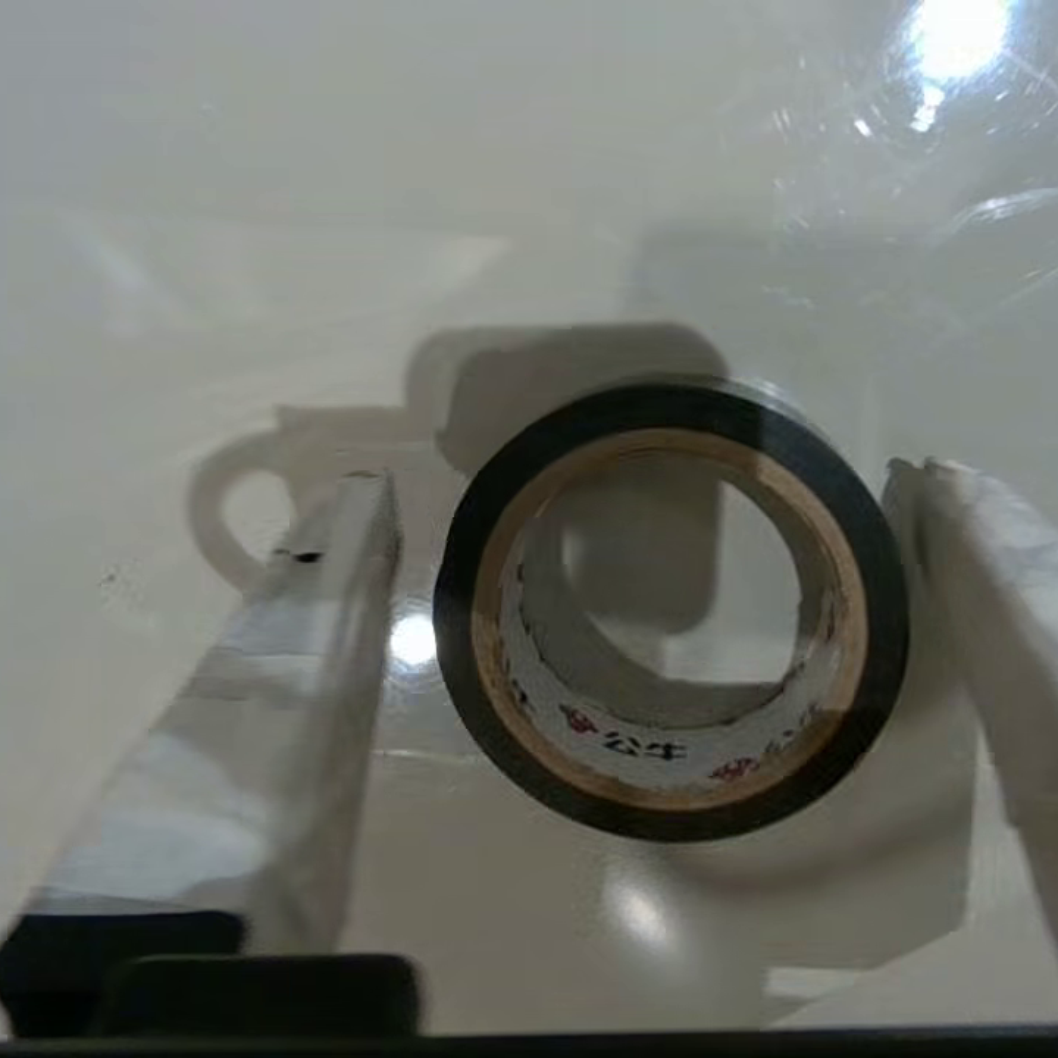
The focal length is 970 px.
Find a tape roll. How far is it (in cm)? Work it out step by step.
Pixel: (653, 776)
Opposite edges: (434, 612), (907, 612)
Apparent size = 907 - 434 = 473 px
Actual size ≈ 7.1 cm
Distance = focal length · actual size / apparent size = 970 · 7.1 / 473 = 14.6 cm
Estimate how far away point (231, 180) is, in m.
0.16
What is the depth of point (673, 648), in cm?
17.3
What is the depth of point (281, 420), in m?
0.17
